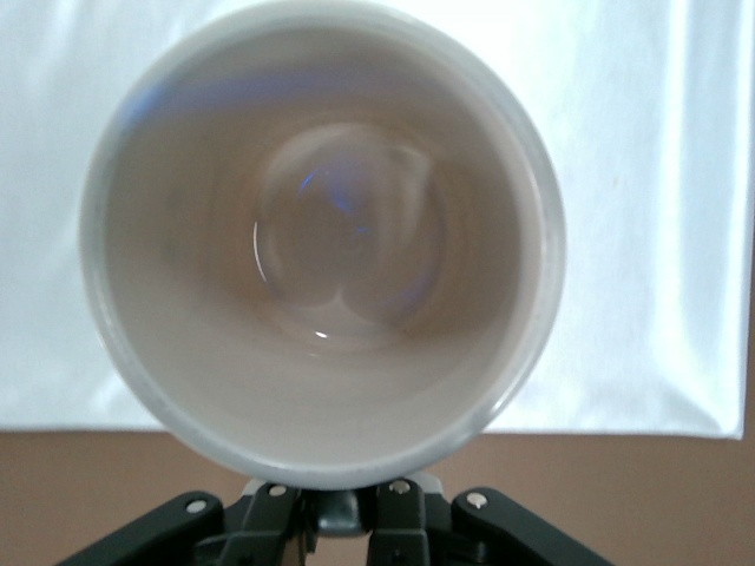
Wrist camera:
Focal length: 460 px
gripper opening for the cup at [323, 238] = 104 millimetres
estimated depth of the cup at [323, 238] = 174 millimetres
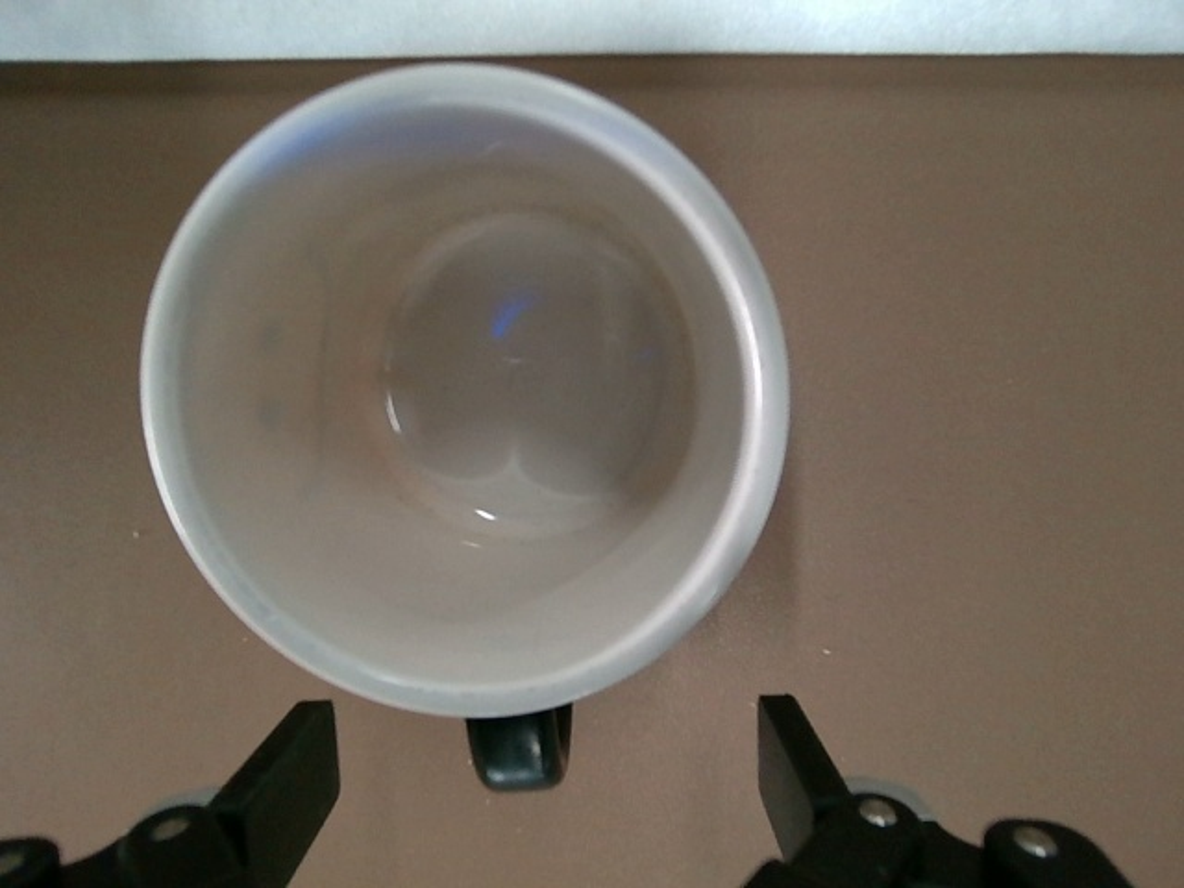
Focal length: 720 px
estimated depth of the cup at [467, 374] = 191 millimetres
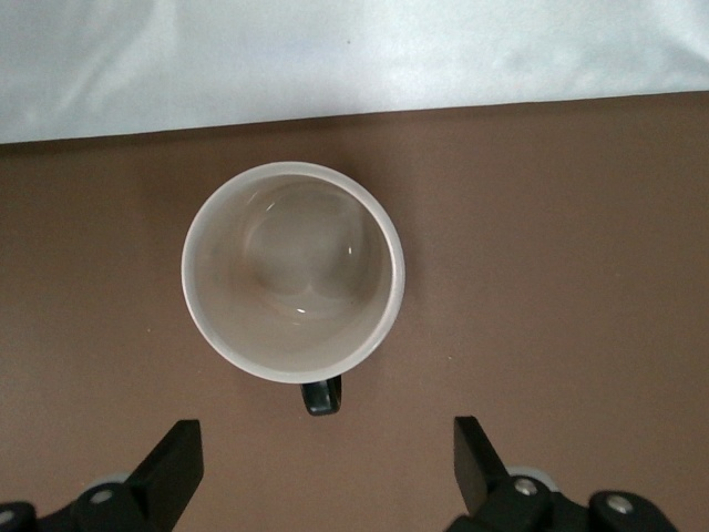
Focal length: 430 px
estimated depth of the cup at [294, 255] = 268 millimetres
